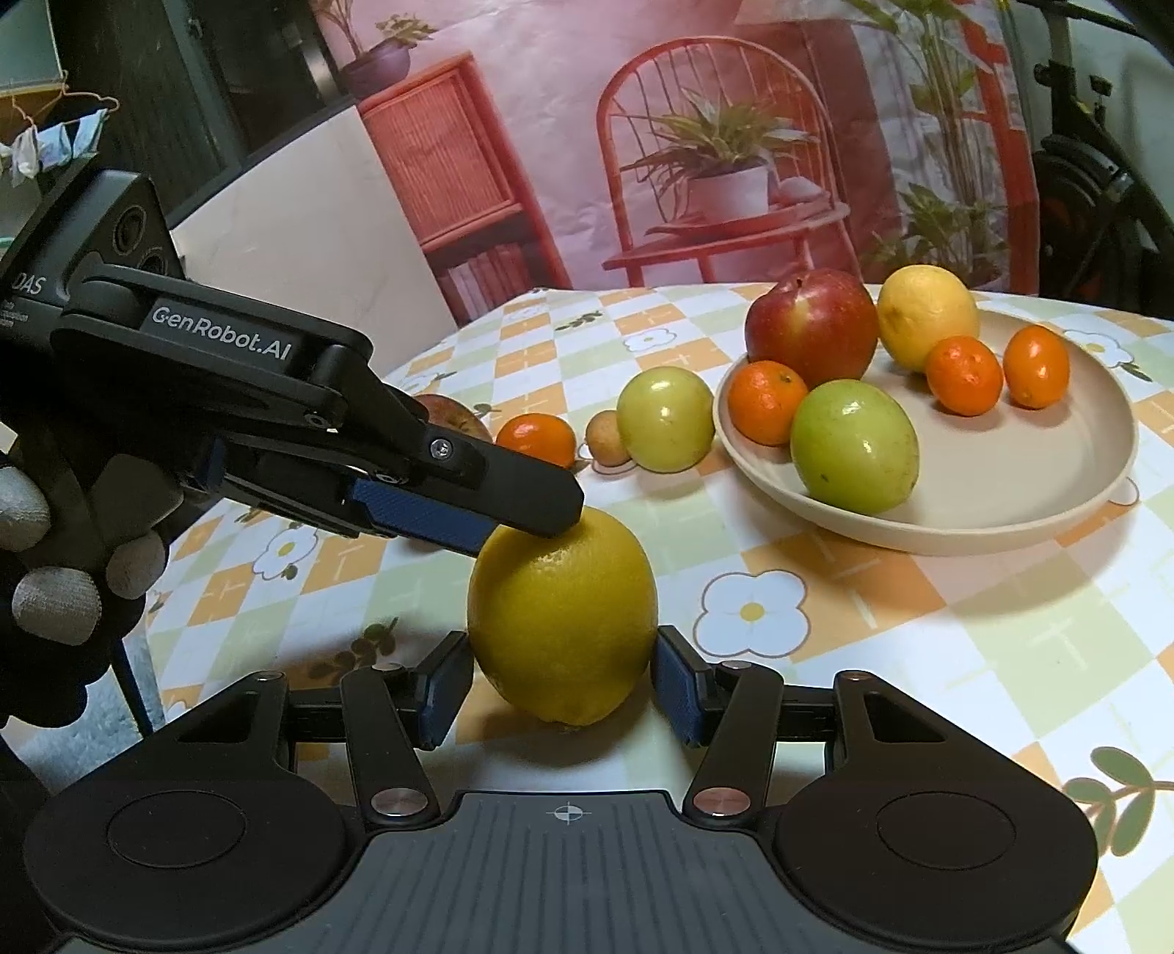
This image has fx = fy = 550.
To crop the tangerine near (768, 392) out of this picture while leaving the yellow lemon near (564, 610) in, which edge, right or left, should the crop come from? Right.
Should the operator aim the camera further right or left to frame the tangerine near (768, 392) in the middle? Right.
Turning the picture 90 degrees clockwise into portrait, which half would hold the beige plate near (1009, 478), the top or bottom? Bottom.
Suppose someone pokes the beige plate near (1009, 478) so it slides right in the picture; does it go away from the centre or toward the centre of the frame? Away from the centre.
